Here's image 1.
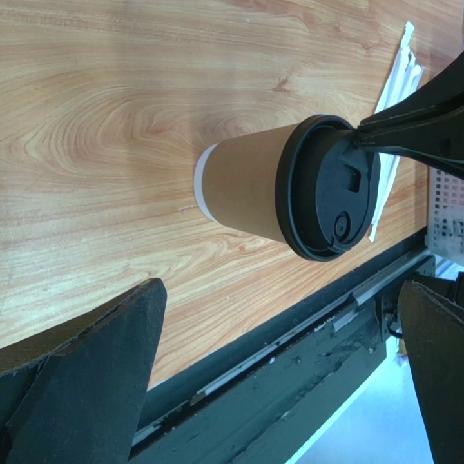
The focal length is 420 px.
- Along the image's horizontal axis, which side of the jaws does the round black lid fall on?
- Right.
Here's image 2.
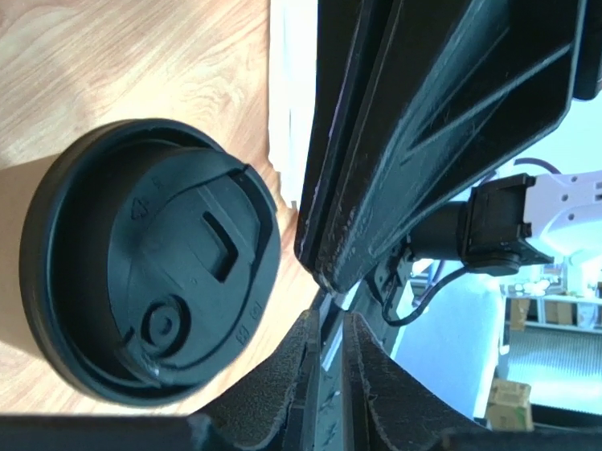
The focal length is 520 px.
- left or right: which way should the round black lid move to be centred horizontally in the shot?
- Right.
